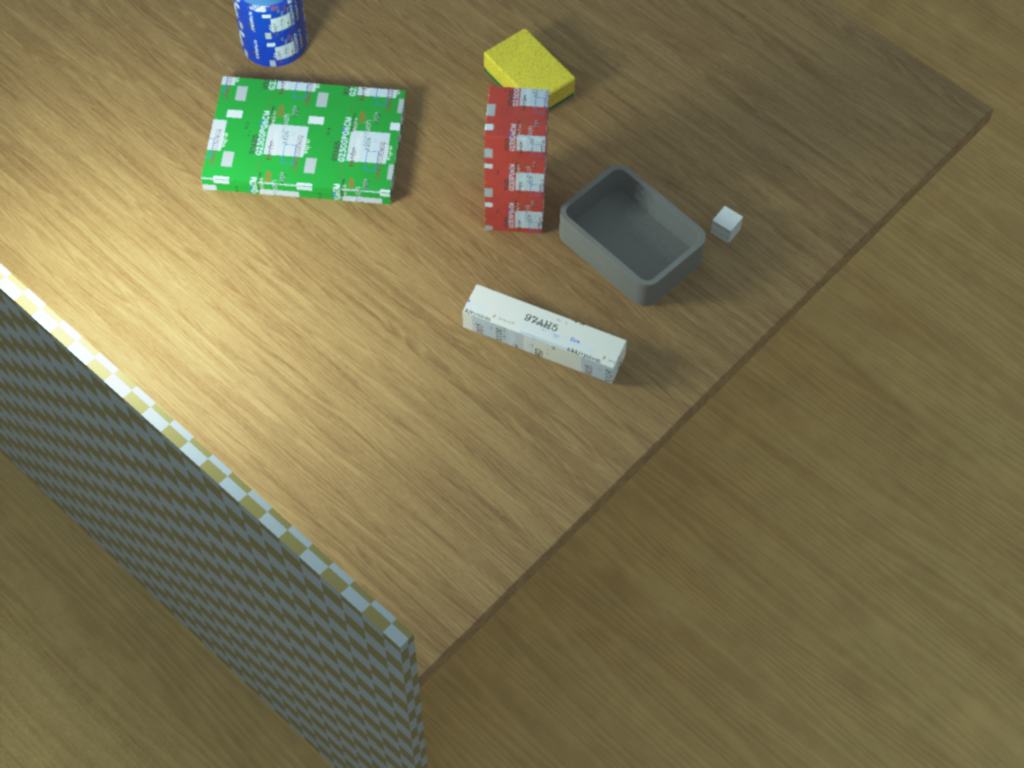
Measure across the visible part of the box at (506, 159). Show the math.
Real span ≈ 7.5 cm
Edges: (484, 158), (546, 161)
Span in the image = √((546 − 484)² + (161 − 158)²) = 62 px
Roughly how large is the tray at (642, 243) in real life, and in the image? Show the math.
Real span ≈ 17.2 cm
Edges: (580, 190), (682, 278)
Span in the image = √((682 − 580)² + (278 − 190)²) = 135 px
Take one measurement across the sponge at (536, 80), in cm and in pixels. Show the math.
Real span ≈ 11.7 cm
Edges: (499, 43), (559, 104)
Span in the image = √((559 − 499)² + (104 − 43)²) = 86 px
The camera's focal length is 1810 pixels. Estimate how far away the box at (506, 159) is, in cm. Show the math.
Distance = focal length × real span ÷ span in the image = 1810 × 7.5 ÷ 62 = 219.0 cm
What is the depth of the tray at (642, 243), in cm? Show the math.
Distance = focal length × real span ÷ span in the image = 1810 × 17.2 ÷ 135 = 230.6 cm
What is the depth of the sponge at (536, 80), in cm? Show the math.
Distance = focal length × real span ÷ span in the image = 1810 × 11.7 ÷ 86 = 246.2 cm
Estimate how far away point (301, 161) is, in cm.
233.2
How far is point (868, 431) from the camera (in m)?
2.868
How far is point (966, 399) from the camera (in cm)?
289.8
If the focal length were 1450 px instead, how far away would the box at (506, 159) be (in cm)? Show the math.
Distance = focal length × real span ÷ span in the image = 1450 × 7.5 ÷ 62 = 175.4 cm
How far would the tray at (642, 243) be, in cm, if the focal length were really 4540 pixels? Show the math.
Distance = focal length × real span ÷ span in the image = 4540 × 17.2 ÷ 135 = 578.4 cm
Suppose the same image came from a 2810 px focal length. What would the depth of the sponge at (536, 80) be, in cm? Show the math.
Distance = focal length × real span ÷ span in the image = 2810 × 11.7 ÷ 86 = 382.3 cm
